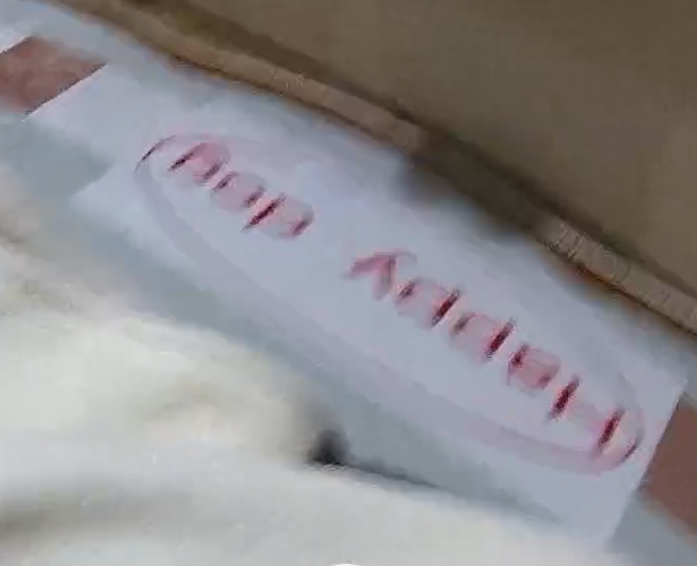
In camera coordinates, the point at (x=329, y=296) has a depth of 358 mm.
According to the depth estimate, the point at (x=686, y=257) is 388 mm from the camera.
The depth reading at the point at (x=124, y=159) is 402 mm.
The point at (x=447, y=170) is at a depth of 432 mm.
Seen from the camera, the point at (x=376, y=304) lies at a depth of 359 mm.
